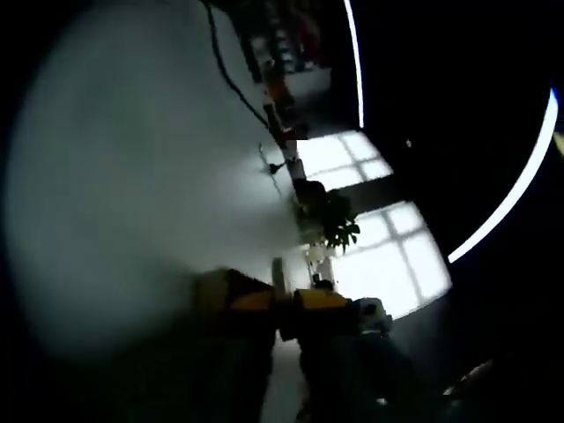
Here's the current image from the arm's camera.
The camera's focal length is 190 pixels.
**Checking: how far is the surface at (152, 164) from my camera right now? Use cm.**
~8.5 centimetres

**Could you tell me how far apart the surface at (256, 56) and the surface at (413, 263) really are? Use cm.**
~368.8 centimetres

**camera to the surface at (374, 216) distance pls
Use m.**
~2.598 metres

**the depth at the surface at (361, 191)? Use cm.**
~286.3 centimetres

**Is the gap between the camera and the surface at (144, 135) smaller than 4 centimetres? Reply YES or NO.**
NO

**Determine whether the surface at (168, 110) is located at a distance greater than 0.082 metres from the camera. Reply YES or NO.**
YES

